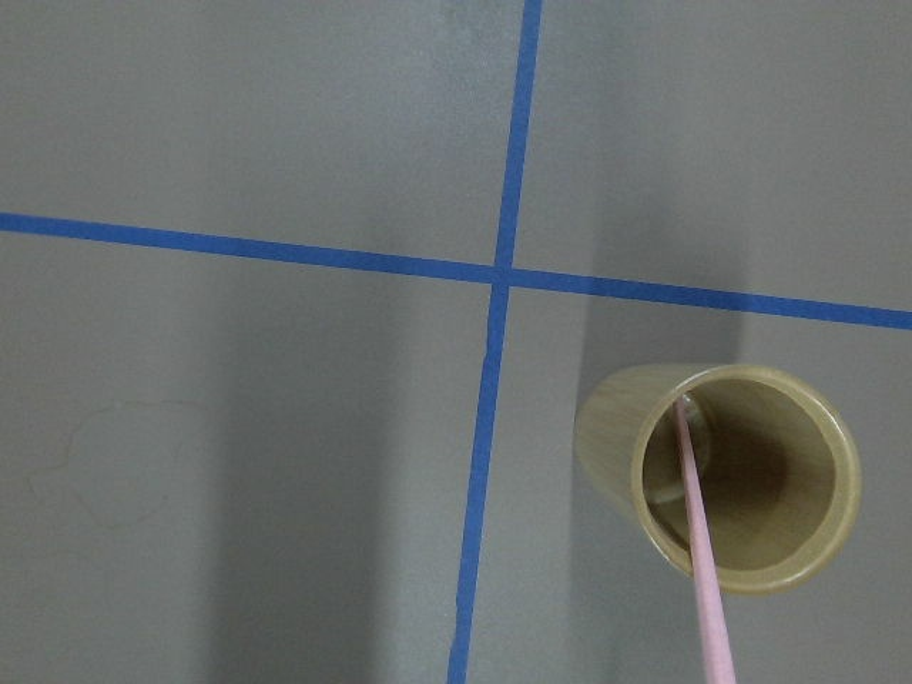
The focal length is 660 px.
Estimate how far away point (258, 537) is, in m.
0.362
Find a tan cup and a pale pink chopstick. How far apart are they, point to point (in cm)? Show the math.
Tan cup: pixel (777, 456), depth ≈ 28.2 cm
Pale pink chopstick: pixel (714, 633), depth ≈ 19.6 cm
Difference across the image ≈ 7.1 cm
Depth difference = 28.2 − 19.6 = 8.6 cm
Distance = √(difference across the image² + depth difference²) = √(7.1² + 8.6²) = 11.2 cm
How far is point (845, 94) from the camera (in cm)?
36.6
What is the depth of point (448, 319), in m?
0.364
